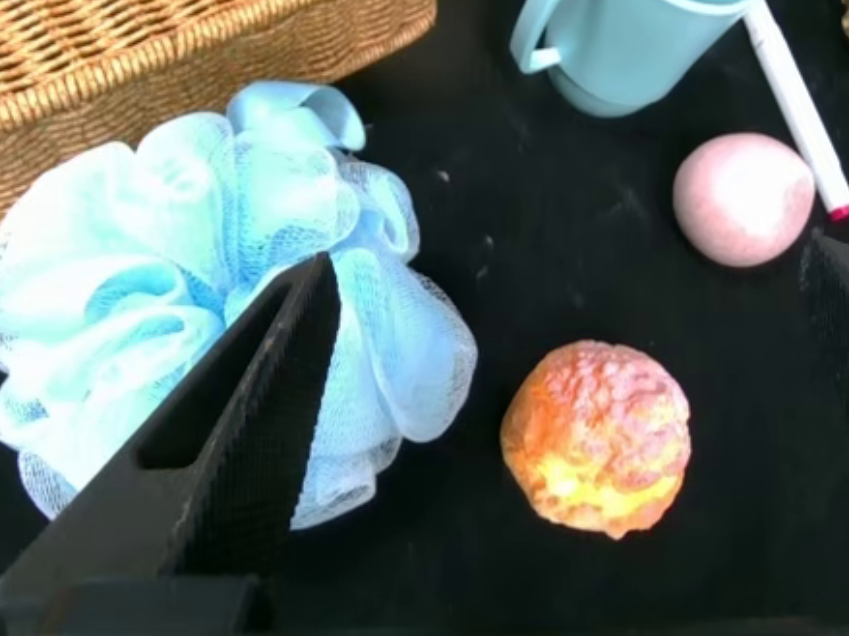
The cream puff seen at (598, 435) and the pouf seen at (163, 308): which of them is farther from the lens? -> the cream puff
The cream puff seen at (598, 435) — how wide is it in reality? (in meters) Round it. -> roughly 0.07 meters
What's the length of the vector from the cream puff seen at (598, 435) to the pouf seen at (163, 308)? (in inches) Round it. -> ~6 inches
